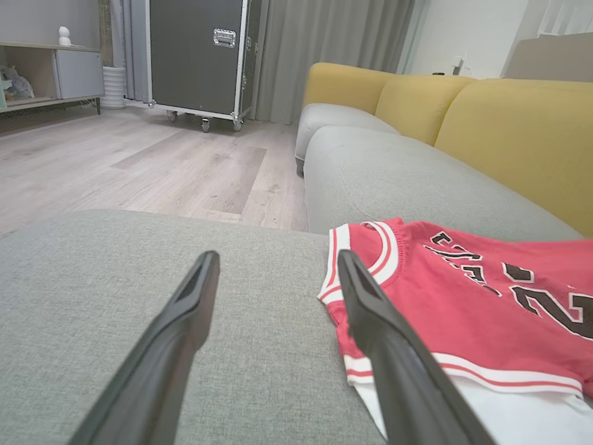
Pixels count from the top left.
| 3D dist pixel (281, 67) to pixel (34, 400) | 356.2 cm |
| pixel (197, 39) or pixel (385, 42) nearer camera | pixel (197, 39) |
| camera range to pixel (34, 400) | 14.6 cm |
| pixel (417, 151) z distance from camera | 114.3 cm |
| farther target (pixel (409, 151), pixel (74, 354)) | pixel (409, 151) |
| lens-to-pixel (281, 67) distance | 325.4 cm |
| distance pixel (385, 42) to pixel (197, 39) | 199.2 cm |
